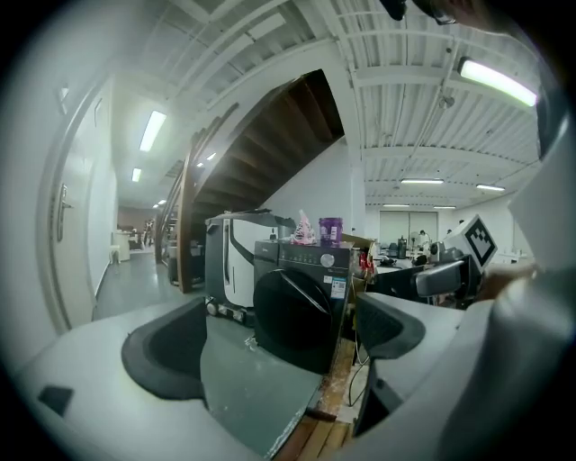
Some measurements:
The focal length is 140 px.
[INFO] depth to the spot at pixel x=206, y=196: 5.7 feet
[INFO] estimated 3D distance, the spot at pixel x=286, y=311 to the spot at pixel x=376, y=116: 8.4 feet
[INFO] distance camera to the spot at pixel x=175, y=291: 5.0 feet
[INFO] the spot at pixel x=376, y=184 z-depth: 11.7 feet
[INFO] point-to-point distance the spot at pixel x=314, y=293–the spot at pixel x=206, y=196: 6.1 feet
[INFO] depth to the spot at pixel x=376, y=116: 4.5 feet
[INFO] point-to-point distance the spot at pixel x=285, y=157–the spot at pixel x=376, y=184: 10.7 feet
